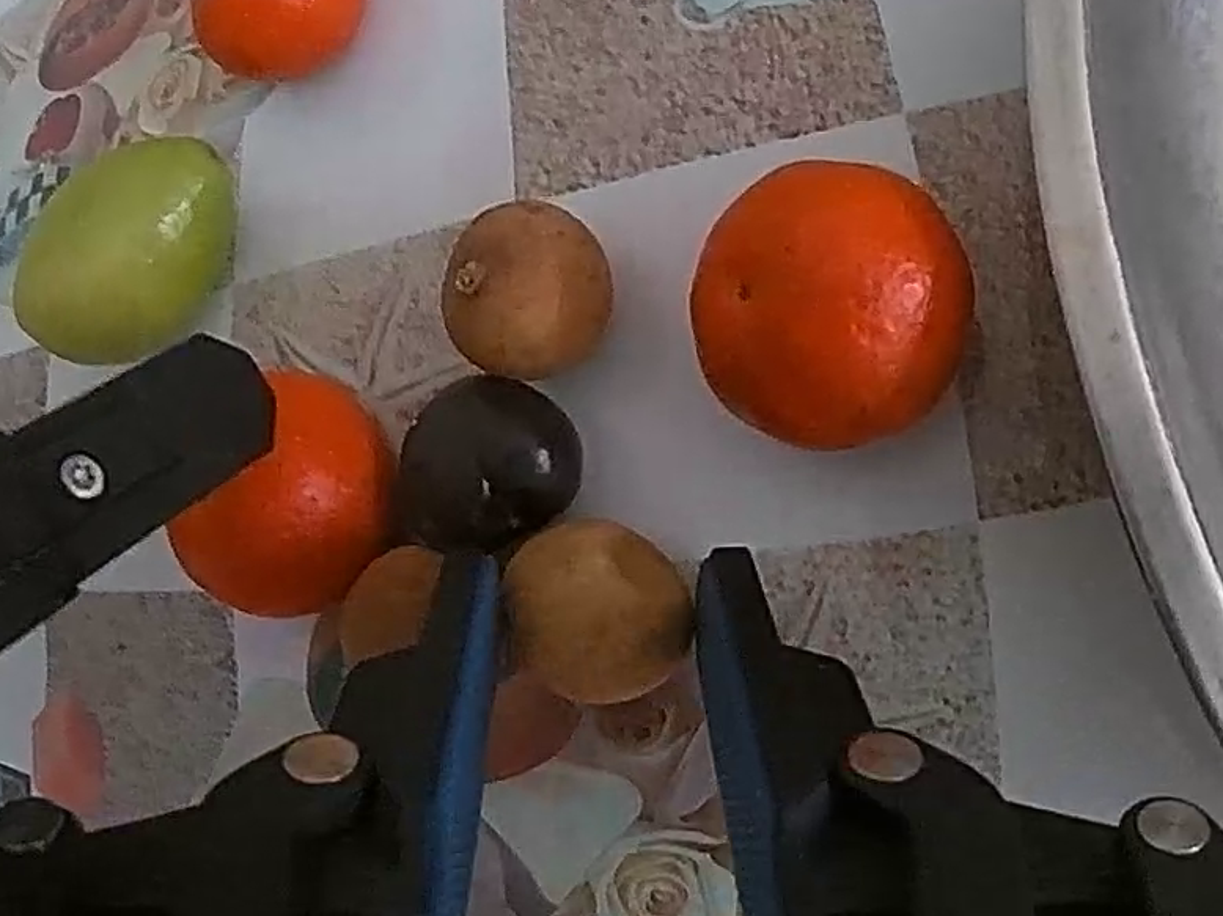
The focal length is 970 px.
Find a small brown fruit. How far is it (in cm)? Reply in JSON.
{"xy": [525, 282], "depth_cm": 13.4}
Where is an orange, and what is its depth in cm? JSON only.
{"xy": [830, 304], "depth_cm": 10.7}
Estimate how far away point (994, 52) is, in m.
0.135
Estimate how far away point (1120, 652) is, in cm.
11.0
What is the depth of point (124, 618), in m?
0.183
